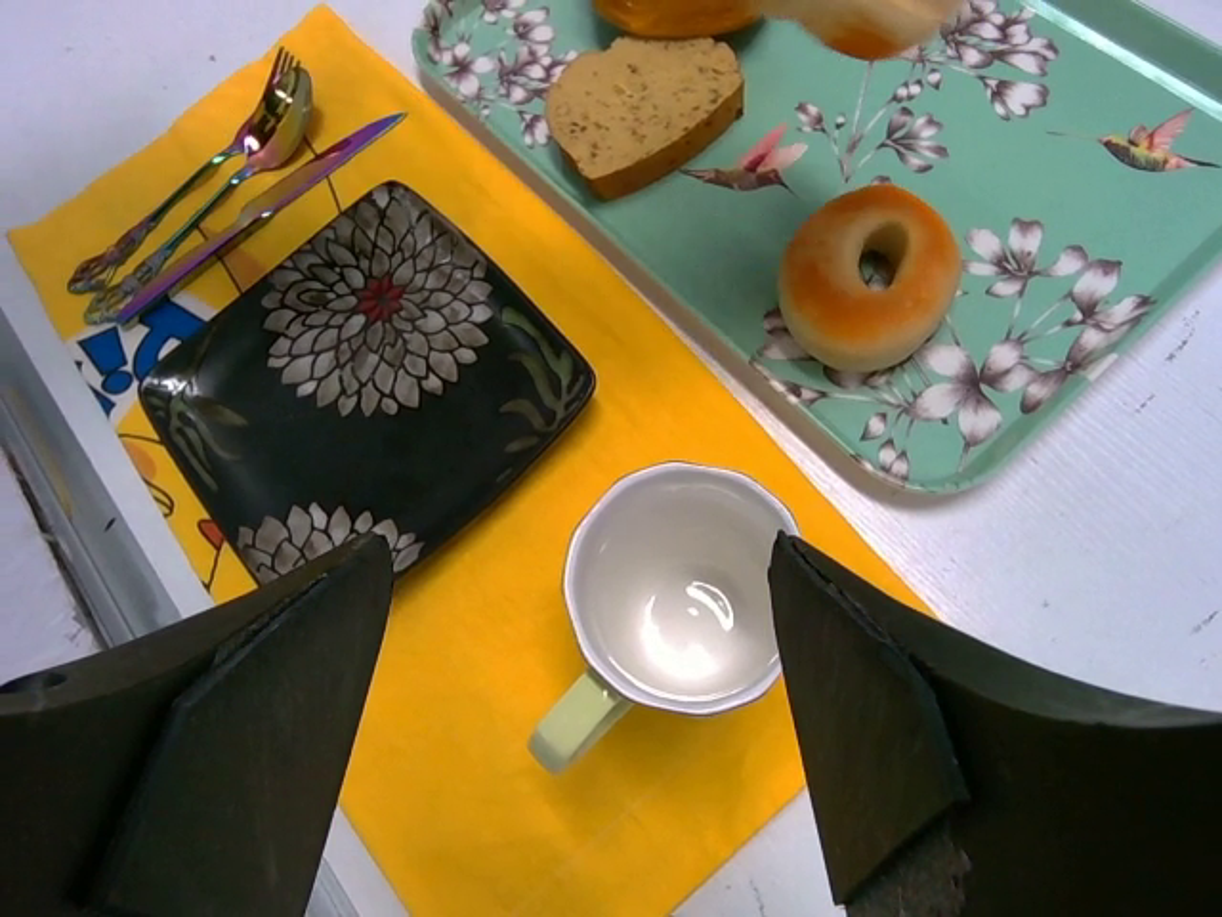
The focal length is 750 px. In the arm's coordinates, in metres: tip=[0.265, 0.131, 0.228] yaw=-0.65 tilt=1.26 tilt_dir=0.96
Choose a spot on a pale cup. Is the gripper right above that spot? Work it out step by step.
Pale cup: pixel (678, 595)
Where the gripper would land: (646, 664)
Error right in the picture ≈ 0.015 m
Error up in the picture ≈ 0.031 m
Picture right, in the arm's axes = (cos(yaw), sin(yaw)) = (cos(-0.65), sin(-0.65)) = (0.796, -0.605)
Picture up, in the arm's axes = (-sin(yaw), cos(yaw)) = (0.605, 0.796)
Move = error right * picture right + error up * picture up = 0.015 * (0.796, -0.605) + 0.031 * (0.605, 0.796) = (0.031, 0.016) m
New position = tip + move = (0.265, 0.131) + (0.031, 0.016) = (0.296, 0.147) m
Length of the move = sqrt(0.031^2 + 0.016^2) = 0.035 m
Lined up (within 0.02 m)? 0.035 >= 0.02, so no
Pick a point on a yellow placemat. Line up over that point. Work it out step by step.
Yellow placemat: pixel (480, 633)
Where the gripper would land: (646, 664)
Error right in the picture ≈ -0.081 m
Error up in the picture ≈ 0.017 m
Picture right, in the arm's axes = (cos(yaw), sin(yaw)) = (cos(-0.65), sin(-0.65)) = (0.796, -0.605)
Picture up, in the arm's axes = (-sin(yaw), cos(yaw)) = (0.605, 0.796)
Move = error right * picture right + error up * picture up = -0.081 * (0.796, -0.605) + 0.017 * (0.605, 0.796) = (-0.054, 0.063) m
New position = tip + move = (0.265, 0.131) + (-0.054, 0.063) = (0.211, 0.194) m
Length of the move = sqrt((-0.054)^2 + 0.063^2) = 0.083 m
Lined up before moving (within 0.02 m)? 0.083 >= 0.02, so no
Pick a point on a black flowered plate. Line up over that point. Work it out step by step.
Black flowered plate: pixel (365, 373)
Where the gripper would land: (646, 664)
Error right in the picture ≈ -0.153 m
Error up in the picture ≈ 0.156 m
Picture right, in the arm's axes = (cos(yaw), sin(yaw)) = (cos(-0.65), sin(-0.65)) = (0.796, -0.605)
Picture up, in the arm's axes = (-sin(yaw), cos(yaw)) = (0.605, 0.796)
Move = error right * picture right + error up * picture up = -0.153 * (0.796, -0.605) + 0.156 * (0.605, 0.796) = (-0.027, 0.217) m
New position = tip + move = (0.265, 0.131) + (-0.027, 0.217) = (0.238, 0.348) m
Length of the move = sqrt((-0.027)^2 + 0.217^2) = 0.219 m
Lined up before moving (within 0.02 m)? 0.219 >= 0.02, so no
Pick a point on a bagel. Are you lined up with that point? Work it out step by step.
Bagel: pixel (869, 274)
Where the gripper would land: (646, 664)
Error right in the picture ≈ 0.117 m
Error up in the picture ≈ 0.196 m
Picture right, in the arm's axes = (cos(yaw), sin(yaw)) = (cos(-0.65), sin(-0.65)) = (0.796, -0.605)
Picture up, in the arm's axes = (-sin(yaw), cos(yaw)) = (0.605, 0.796)
Move = error right * picture right + error up * picture up = 0.117 * (0.796, -0.605) + 0.196 * (0.605, 0.796) = (0.212, 0.085) m
New position = tip + move = (0.265, 0.131) + (0.212, 0.085) = (0.477, 0.216) m
Length of the move = sqrt(0.212^2 + 0.085^2) = 0.228 m
Lined up (within 0.02 m)? 0.228 >= 0.02, so no
